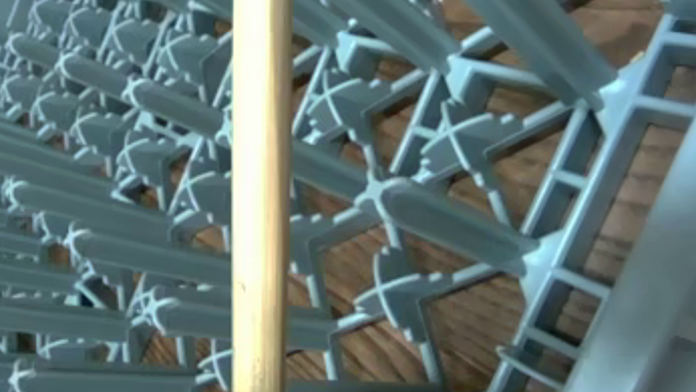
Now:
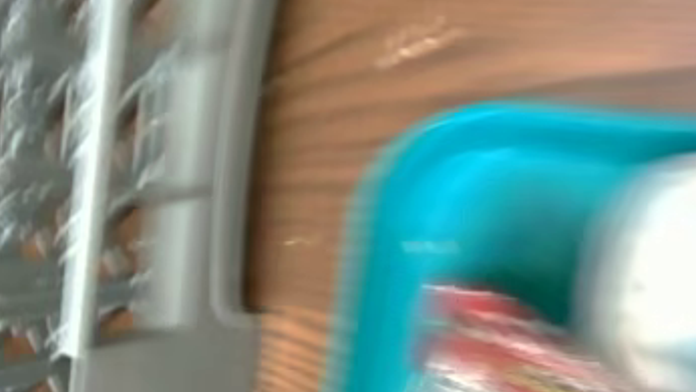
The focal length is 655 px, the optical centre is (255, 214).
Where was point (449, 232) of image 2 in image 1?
out of view
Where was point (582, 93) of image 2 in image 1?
out of view
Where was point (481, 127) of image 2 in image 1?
out of view
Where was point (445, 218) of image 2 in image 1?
out of view
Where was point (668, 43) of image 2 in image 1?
out of view
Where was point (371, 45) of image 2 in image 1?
out of view
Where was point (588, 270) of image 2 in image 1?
out of view
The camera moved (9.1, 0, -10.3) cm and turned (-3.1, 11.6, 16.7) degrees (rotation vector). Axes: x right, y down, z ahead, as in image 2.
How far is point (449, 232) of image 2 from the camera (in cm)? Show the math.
In image 1: out of view, so can't triangulate
Depth ~ 24.7 cm
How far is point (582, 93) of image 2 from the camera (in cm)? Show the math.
In image 1: out of view, so can't triangulate
Depth ~ 22.5 cm
